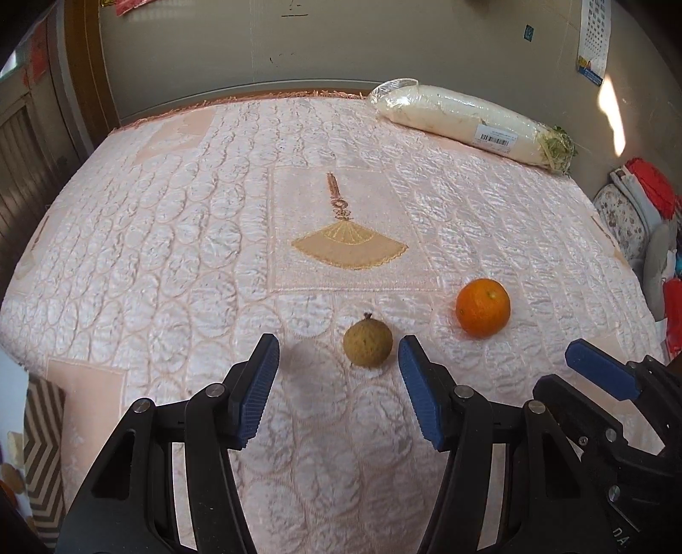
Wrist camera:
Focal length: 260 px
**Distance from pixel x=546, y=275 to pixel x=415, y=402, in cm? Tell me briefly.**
About 18 centimetres, straight-line.

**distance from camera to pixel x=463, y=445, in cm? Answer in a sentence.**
I'd estimate 5 centimetres.

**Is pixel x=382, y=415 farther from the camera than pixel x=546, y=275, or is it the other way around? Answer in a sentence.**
Pixel x=546, y=275 is farther.

